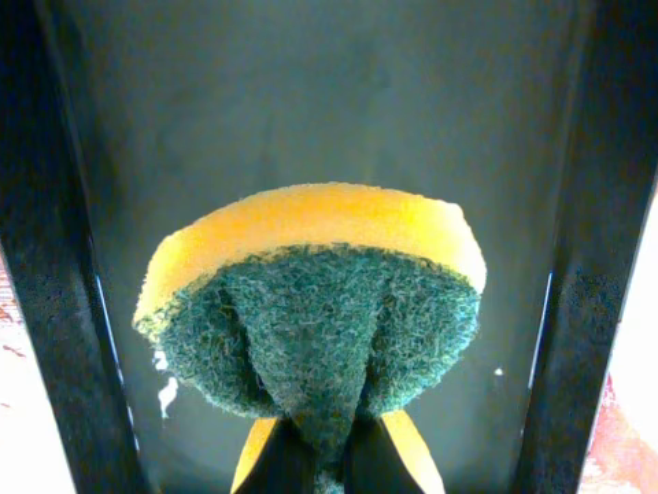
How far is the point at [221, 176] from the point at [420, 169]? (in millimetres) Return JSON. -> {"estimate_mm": 71}
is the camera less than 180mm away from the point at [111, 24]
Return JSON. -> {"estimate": true}
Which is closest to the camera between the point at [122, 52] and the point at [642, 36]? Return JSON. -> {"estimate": "point at [642, 36]"}
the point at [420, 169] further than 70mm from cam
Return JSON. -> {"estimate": true}
